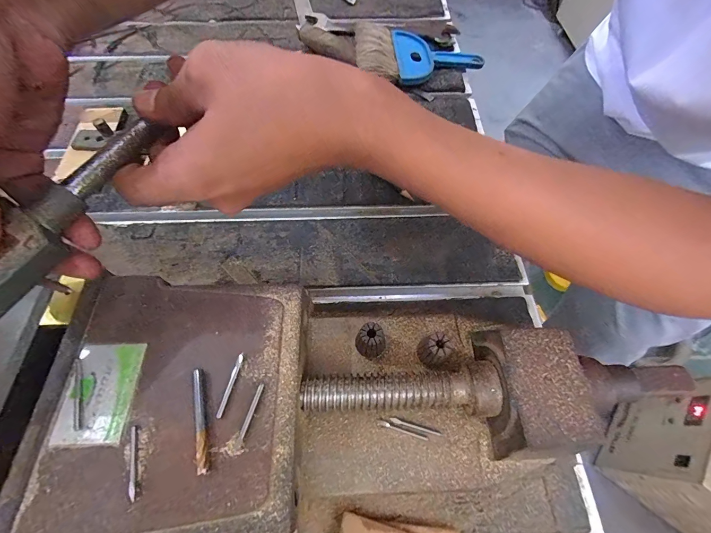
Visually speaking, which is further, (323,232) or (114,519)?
(323,232)

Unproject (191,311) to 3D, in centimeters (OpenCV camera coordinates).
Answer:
(-9.9, 2.7, 19.0)

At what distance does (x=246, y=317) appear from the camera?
18.9 cm

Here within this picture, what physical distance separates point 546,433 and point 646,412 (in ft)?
3.144

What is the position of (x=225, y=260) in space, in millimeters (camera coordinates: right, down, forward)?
(-133, -6, 323)

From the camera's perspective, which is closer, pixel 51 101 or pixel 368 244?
pixel 51 101

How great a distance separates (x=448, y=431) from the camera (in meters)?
0.196

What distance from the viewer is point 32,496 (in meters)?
0.148

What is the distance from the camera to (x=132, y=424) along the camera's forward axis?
6.36 inches

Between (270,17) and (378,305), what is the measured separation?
54.5cm

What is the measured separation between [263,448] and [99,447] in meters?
0.082

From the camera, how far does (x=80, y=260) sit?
0.165m

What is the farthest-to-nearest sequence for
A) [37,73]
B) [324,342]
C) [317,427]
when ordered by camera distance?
[324,342], [317,427], [37,73]

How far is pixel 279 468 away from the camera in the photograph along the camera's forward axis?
0.509 feet

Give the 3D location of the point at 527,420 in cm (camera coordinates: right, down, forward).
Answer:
(9.0, 8.0, 16.4)

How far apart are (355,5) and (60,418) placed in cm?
67.8

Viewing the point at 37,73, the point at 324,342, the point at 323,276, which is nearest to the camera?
the point at 37,73

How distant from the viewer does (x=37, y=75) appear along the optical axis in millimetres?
141

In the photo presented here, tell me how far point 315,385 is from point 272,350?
0.033 meters

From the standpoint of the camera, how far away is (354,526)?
218mm

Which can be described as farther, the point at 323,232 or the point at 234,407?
the point at 323,232

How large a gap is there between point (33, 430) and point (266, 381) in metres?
0.116

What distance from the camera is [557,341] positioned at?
0.183 meters
